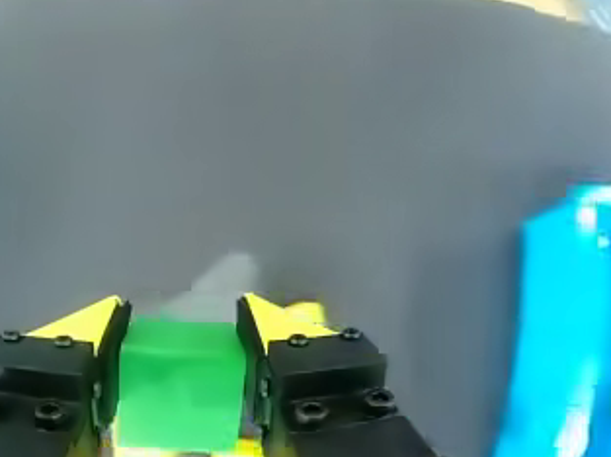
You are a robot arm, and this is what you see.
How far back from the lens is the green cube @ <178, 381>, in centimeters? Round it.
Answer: 10 cm
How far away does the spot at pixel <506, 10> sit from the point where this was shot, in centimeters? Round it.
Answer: 28 cm
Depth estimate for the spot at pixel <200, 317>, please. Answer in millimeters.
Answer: 239 mm
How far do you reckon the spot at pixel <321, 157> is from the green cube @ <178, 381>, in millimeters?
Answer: 185 mm
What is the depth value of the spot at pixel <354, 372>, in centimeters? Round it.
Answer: 8 cm
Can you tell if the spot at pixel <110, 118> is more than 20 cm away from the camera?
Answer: yep
